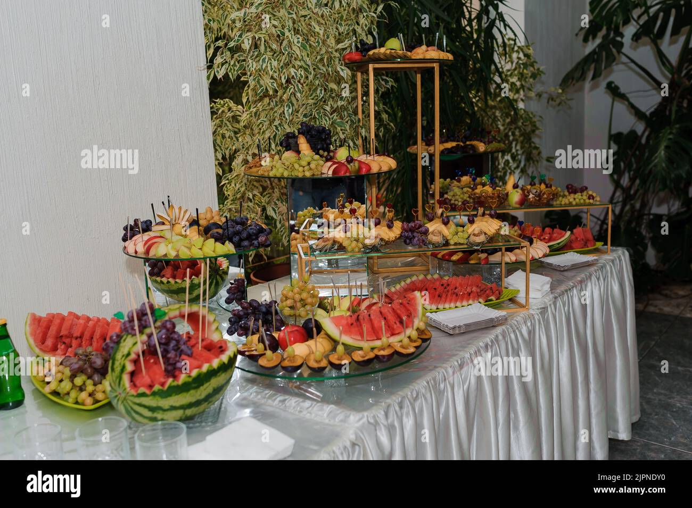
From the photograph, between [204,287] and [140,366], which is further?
[204,287]

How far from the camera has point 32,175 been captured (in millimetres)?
2240

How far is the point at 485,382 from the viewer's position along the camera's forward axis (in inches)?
71.1

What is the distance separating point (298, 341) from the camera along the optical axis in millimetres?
1631

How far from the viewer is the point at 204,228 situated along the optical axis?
6.80ft

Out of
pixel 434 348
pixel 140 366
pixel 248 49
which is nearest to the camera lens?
pixel 140 366

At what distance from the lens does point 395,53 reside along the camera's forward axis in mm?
2652

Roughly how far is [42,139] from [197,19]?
898 millimetres

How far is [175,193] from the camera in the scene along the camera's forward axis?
2742mm

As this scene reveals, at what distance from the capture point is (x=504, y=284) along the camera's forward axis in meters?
2.30

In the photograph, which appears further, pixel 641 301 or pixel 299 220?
pixel 641 301

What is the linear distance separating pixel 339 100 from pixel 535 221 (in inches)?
111

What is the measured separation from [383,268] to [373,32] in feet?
5.51

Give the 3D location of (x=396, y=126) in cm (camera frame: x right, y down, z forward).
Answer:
(32, -79, 397)

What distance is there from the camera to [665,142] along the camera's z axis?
468 cm

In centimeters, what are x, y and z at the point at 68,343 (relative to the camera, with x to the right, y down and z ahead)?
(-71, 23, 162)

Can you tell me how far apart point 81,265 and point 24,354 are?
379 mm

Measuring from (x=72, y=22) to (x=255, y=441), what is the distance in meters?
1.80

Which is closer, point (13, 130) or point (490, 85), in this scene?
point (13, 130)

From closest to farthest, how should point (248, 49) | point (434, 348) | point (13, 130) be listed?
point (434, 348)
point (13, 130)
point (248, 49)

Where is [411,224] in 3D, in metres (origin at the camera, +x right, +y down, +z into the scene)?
(0.21, -0.10, 2.09)

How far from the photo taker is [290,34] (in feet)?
10.8

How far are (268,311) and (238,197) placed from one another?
2.07 metres
